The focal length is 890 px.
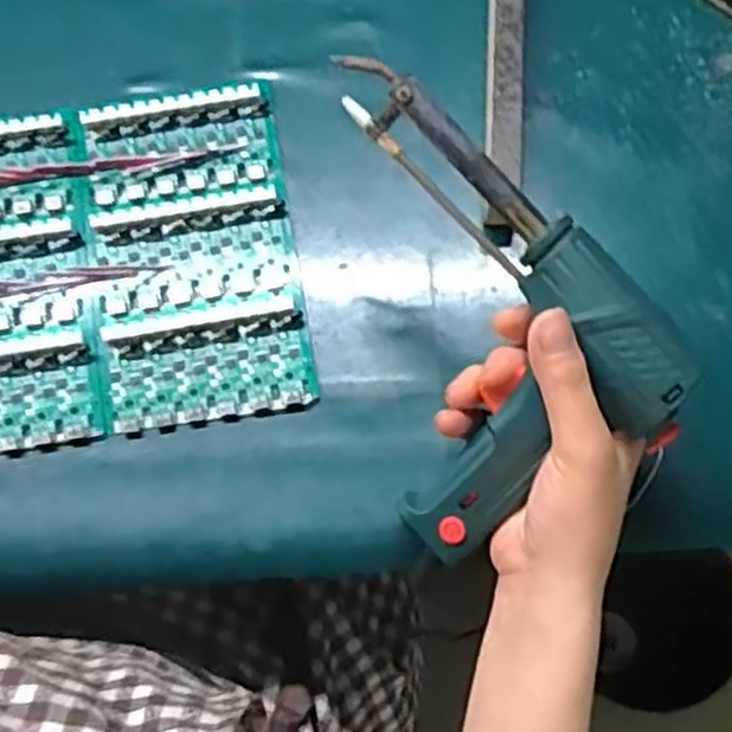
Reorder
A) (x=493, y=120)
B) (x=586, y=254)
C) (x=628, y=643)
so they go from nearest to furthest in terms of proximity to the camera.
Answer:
(x=586, y=254) < (x=493, y=120) < (x=628, y=643)

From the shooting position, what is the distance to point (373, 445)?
43.1 cm

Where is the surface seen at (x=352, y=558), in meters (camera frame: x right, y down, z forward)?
(-0.006, 0.091, 0.415)

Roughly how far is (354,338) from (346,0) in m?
0.204

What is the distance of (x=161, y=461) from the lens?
0.436m

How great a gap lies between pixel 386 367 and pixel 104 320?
0.473 feet

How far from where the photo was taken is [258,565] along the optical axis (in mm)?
419

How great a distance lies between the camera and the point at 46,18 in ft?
1.706

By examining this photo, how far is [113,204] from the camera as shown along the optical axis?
0.481 metres

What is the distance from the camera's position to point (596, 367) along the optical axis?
0.351 meters

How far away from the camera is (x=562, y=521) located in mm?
360

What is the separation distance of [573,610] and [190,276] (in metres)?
0.253

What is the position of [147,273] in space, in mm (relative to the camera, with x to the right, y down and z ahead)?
(-111, -46, 468)

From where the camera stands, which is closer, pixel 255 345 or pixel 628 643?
pixel 255 345

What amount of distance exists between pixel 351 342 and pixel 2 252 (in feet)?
0.607

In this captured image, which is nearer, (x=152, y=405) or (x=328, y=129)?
(x=152, y=405)

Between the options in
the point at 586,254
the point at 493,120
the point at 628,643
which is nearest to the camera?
the point at 586,254

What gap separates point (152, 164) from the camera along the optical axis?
1.602 feet

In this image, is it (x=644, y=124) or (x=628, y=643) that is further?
(x=628, y=643)

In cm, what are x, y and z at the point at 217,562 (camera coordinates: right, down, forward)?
(-7.0, 9.4, 41.9)

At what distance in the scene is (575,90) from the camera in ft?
1.636

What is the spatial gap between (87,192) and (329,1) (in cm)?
17.5

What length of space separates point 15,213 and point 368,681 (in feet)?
1.064
